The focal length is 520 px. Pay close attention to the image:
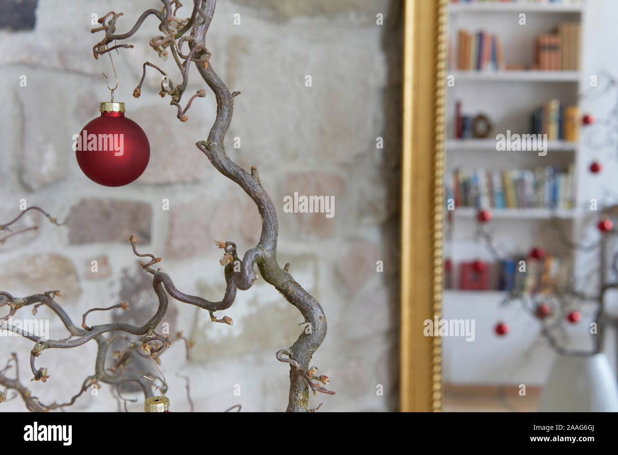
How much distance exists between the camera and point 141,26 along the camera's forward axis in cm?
74

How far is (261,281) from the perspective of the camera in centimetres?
85

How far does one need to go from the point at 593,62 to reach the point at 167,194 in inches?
30.9

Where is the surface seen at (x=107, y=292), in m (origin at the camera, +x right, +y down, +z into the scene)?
(-0.29, 0.09, 0.75)

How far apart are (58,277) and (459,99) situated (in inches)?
28.1

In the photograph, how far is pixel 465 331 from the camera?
3.08ft

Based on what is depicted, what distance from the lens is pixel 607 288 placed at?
0.93 meters

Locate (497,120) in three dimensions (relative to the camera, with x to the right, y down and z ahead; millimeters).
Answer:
(337, -191, 928)

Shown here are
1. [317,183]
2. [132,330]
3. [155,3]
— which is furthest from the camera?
[317,183]

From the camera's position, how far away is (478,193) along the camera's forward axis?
95 centimetres

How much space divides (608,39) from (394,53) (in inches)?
15.1

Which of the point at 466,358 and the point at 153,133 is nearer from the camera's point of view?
the point at 153,133

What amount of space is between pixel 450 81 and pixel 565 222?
334mm

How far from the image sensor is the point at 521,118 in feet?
3.06

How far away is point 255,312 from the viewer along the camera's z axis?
0.85m

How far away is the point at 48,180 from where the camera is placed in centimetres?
70

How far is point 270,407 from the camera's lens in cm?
88

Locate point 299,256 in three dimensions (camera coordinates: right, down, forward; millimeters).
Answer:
(-16, 50, 886)

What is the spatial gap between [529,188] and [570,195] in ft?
0.27

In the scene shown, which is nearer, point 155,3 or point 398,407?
point 155,3

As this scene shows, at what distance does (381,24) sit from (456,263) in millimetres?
445

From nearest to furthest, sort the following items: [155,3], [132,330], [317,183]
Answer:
[132,330], [155,3], [317,183]
